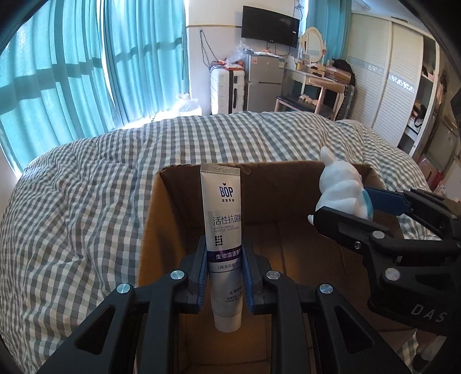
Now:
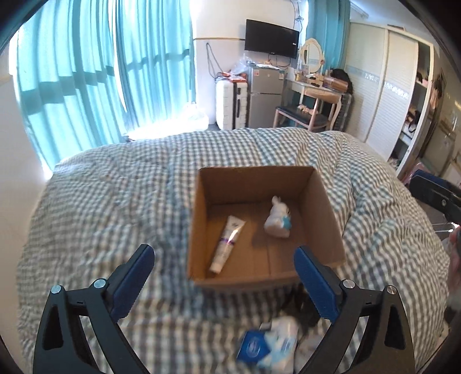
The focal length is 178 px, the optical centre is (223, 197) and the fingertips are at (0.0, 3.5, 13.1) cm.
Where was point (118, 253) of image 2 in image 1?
[53, 310]
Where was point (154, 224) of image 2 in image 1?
[102, 263]
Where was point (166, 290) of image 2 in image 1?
out of view
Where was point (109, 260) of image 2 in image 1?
[43, 320]
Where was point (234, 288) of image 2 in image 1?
out of view
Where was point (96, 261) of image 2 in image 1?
[31, 317]
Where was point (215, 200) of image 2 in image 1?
[198, 220]
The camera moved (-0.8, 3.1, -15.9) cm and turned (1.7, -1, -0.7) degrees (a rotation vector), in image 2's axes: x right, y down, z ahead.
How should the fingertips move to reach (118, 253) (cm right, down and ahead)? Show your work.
Match in image 1: (53, 310)
Lens distortion: too large to triangulate
Depth by eye ≈ 24.8 cm
Right of the camera ≈ -17.6 cm
Down from the camera ≈ 9.4 cm
Offset = (right, down, depth) − fingertips = (-17.6, 9.4, 24.8) − (0.0, 3.5, 13.1) = (-17.6, 5.9, 11.7) cm
Between the fingers? no
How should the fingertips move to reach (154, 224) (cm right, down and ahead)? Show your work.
Match in image 1: (102, 263)
Lens distortion: too large to triangulate
Depth by eye ≈ 32.7 cm
Right of the camera ≈ -13.7 cm
Down from the camera ≈ 5.4 cm
Offset = (right, down, depth) − fingertips = (-13.7, 5.4, 32.7) − (0.0, 3.5, 13.1) = (-13.7, 1.9, 19.6) cm
Between the fingers? no
